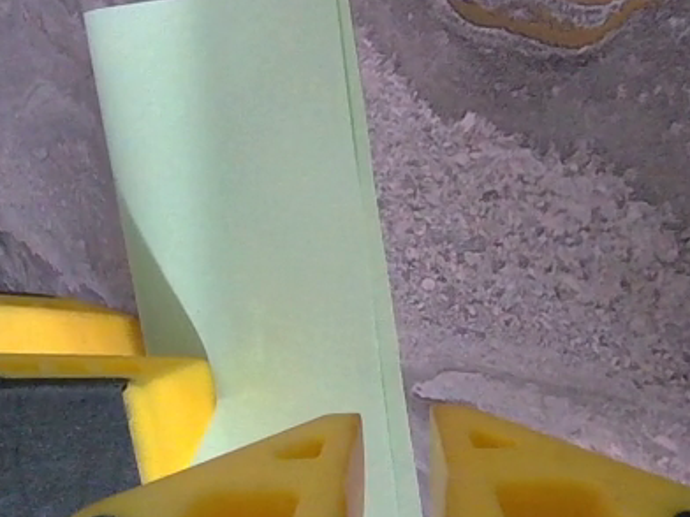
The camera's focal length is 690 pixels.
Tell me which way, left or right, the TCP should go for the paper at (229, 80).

Left.

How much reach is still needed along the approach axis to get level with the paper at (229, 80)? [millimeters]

91 mm.

